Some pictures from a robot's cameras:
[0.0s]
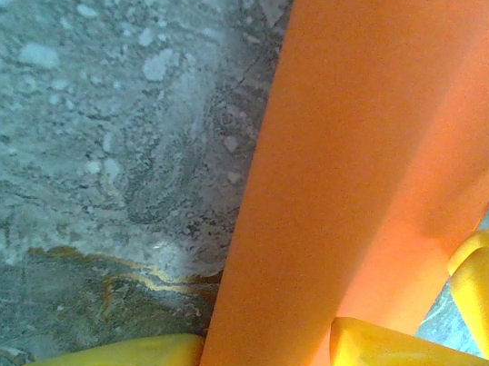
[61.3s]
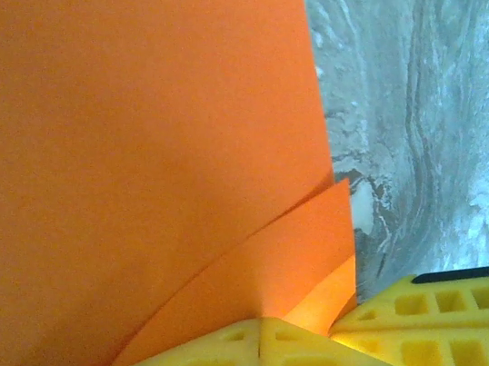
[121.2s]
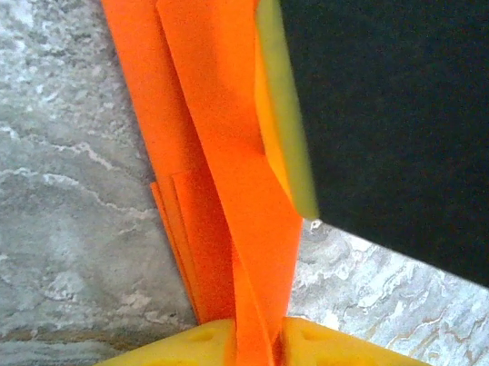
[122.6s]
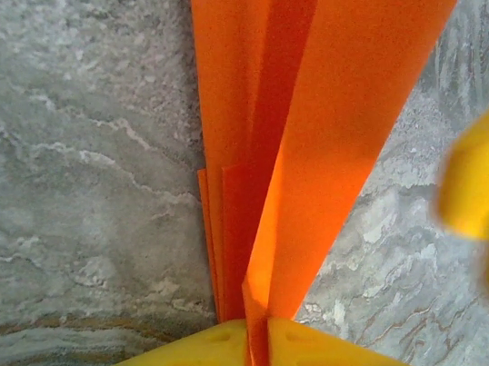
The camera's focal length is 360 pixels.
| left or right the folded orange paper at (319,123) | right |
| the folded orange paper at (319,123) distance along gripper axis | 2 centimeters |
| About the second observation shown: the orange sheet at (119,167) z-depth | 6 centimeters |
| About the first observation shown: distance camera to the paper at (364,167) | 7 centimeters |
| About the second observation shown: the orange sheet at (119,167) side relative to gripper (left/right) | left |
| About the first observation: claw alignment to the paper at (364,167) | right 2 centimeters; up 5 centimeters |
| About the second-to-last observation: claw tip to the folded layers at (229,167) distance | 4 centimeters |
